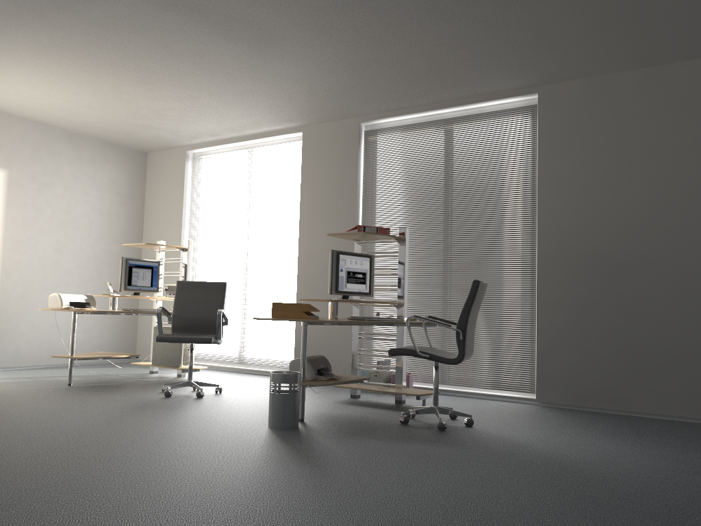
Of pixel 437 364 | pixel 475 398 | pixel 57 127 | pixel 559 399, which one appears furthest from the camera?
pixel 57 127

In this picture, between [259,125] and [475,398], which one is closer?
[475,398]

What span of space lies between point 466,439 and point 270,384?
1.34 m

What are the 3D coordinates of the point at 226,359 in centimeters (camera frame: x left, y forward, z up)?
(157, 772, -122)

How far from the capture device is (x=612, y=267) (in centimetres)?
530

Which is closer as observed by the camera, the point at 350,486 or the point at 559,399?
the point at 350,486

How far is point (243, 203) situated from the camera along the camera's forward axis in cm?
796

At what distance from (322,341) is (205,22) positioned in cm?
359

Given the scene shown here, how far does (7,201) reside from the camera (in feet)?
23.2

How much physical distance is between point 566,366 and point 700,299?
1218 mm

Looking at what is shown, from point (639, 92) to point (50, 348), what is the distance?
7077 millimetres

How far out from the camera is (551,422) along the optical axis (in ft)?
15.2

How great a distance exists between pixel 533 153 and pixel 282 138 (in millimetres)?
3183

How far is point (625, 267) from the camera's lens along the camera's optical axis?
5.25 meters

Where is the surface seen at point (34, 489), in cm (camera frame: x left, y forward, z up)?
(135, 260, -97)

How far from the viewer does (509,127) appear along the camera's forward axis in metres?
5.98

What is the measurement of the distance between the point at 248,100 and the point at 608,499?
5147 millimetres

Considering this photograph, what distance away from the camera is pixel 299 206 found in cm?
745

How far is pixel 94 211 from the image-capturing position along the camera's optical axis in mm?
8054

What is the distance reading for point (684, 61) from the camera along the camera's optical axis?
513 cm

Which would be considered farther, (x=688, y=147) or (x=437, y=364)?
(x=688, y=147)

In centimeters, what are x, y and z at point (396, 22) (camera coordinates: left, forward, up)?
(-34, 460, 182)

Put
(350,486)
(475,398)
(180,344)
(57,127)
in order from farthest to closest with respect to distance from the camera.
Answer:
(57,127)
(180,344)
(475,398)
(350,486)
